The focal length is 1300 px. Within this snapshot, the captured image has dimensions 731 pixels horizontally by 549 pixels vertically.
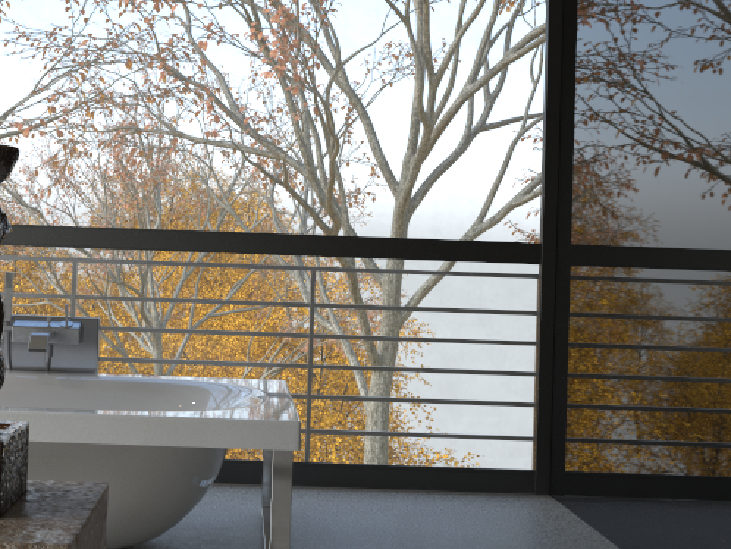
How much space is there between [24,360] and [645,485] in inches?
92.1

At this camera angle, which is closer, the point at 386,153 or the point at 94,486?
the point at 94,486

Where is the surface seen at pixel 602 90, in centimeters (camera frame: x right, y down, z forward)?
(90, -71, 505)

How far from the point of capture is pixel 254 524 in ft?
15.6

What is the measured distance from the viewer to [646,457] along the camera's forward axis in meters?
4.40

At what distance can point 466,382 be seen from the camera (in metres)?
7.54

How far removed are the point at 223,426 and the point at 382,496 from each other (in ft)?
6.26

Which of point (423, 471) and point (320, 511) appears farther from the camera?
point (423, 471)

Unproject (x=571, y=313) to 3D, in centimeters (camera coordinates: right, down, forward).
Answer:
(84, 16, 543)

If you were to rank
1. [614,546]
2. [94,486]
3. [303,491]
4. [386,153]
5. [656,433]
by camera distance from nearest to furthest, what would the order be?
[94,486]
[656,433]
[614,546]
[303,491]
[386,153]

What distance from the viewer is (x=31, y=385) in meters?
4.77

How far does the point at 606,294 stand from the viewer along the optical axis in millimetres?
4920

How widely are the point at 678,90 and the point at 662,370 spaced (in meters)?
0.89

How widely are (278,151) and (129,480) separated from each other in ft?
50.3

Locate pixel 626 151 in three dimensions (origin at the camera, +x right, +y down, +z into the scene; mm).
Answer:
(924, -439, 4718)

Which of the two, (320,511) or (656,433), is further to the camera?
(320,511)

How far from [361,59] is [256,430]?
4.29 m

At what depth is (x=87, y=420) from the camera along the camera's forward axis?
12.0 feet

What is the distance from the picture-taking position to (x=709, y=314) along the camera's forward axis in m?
3.86

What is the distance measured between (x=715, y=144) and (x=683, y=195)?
0.30 meters

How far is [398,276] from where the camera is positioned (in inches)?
737

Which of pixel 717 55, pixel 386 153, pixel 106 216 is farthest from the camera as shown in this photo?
pixel 106 216

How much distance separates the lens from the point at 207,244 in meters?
5.59
